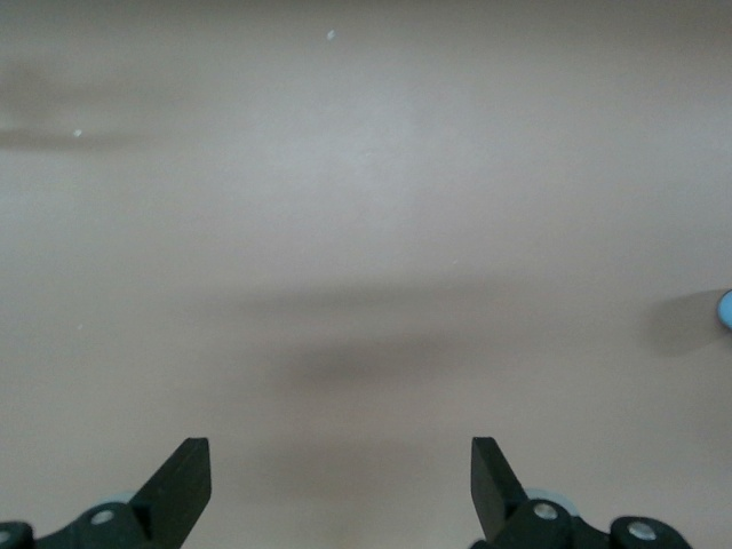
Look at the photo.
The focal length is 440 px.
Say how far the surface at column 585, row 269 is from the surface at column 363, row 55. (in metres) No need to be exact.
0.39 m

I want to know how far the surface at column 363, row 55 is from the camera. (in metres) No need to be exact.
0.52 m

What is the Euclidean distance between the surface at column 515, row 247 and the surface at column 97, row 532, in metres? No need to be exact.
0.54 m

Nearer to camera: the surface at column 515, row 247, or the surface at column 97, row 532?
the surface at column 97, row 532

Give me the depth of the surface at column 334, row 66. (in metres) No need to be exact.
0.52 m

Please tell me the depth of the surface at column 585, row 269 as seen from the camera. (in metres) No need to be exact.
0.58 m

